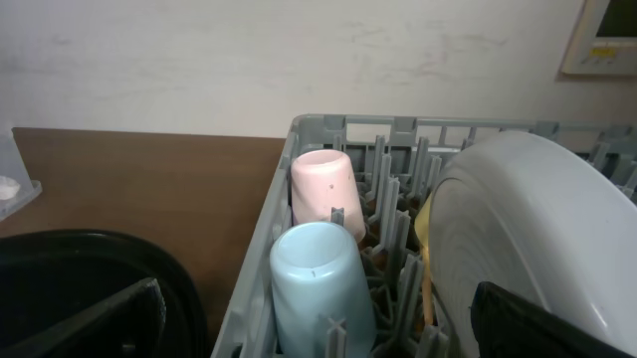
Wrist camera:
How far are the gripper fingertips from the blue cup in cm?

9.8

